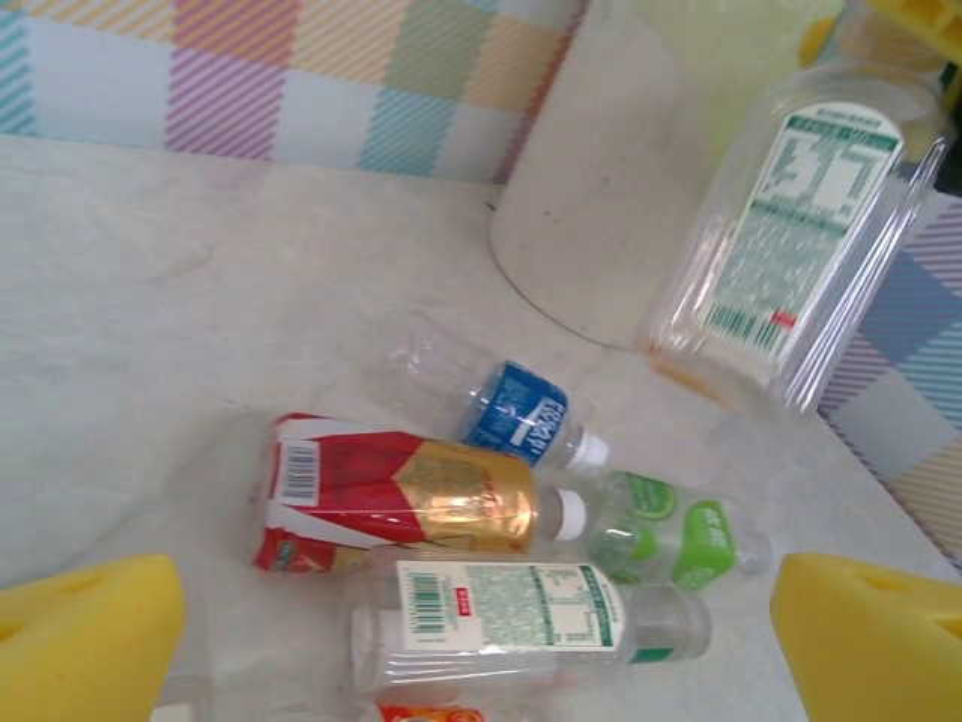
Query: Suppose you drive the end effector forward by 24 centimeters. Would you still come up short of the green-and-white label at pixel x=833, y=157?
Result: No
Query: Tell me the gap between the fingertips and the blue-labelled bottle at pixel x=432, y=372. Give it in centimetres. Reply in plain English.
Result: 33.1 centimeters, roughly.
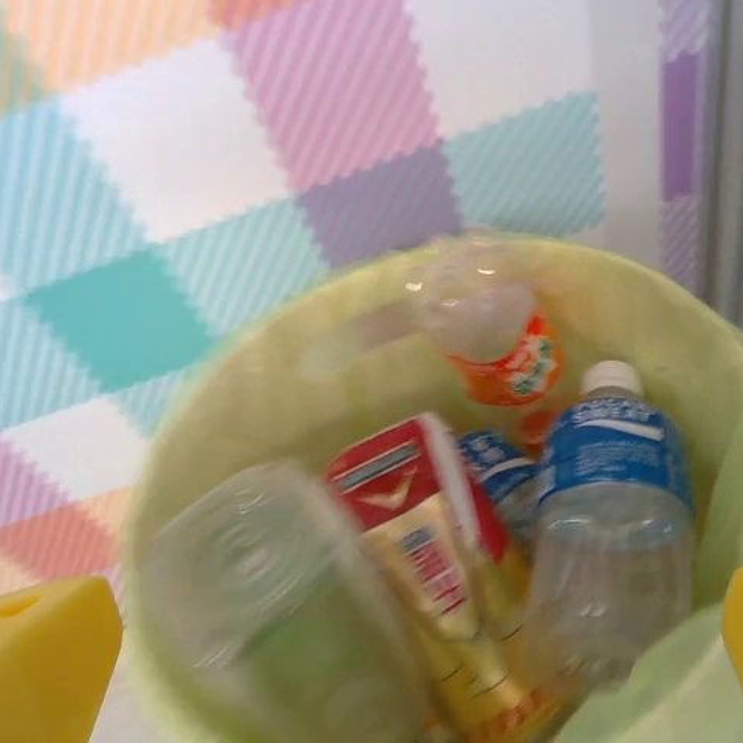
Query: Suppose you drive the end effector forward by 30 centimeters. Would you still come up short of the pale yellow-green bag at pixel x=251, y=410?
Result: No
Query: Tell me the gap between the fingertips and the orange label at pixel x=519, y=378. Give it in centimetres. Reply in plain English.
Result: 23.3 centimeters, roughly.
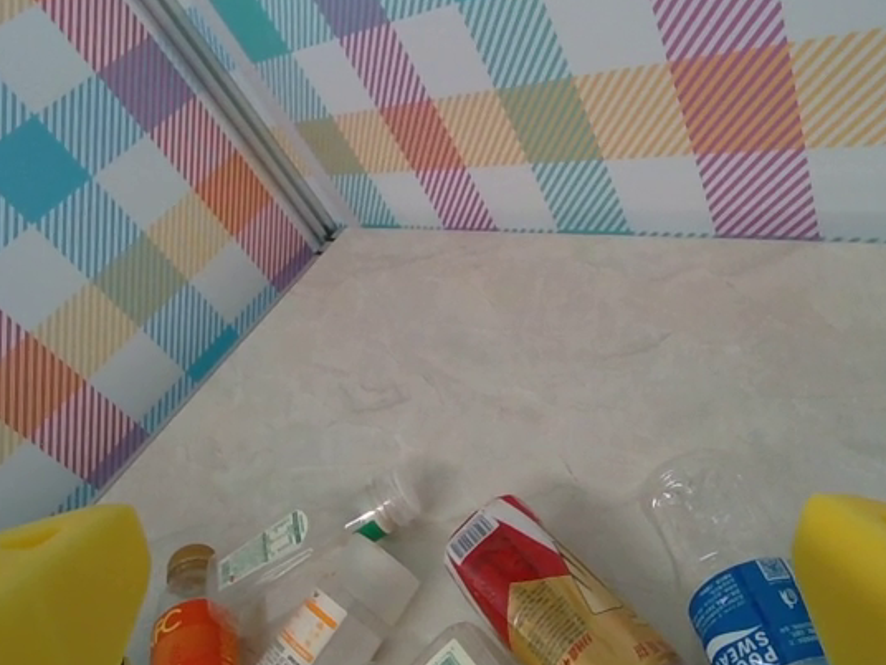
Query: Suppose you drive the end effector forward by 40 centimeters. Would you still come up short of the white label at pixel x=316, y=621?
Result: No
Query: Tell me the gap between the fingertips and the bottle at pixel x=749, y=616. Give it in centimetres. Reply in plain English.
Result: 26.7 centimeters, roughly.
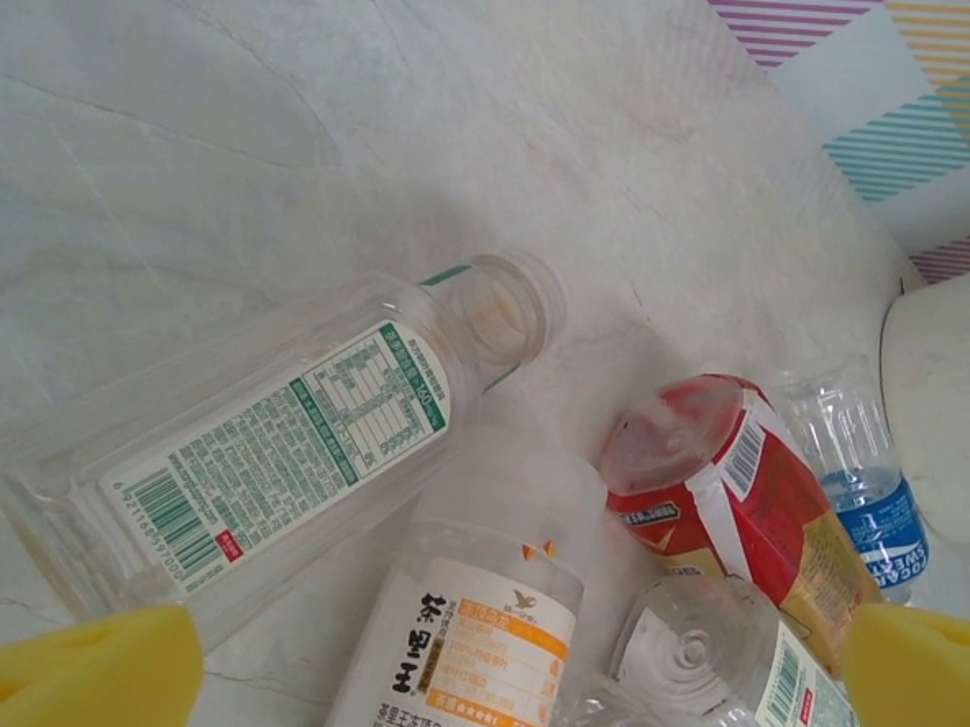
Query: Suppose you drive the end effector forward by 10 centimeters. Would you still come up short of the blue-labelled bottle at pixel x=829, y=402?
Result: Yes
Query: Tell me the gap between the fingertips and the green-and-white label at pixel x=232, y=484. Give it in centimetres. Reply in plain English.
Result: 6.8 centimeters, roughly.
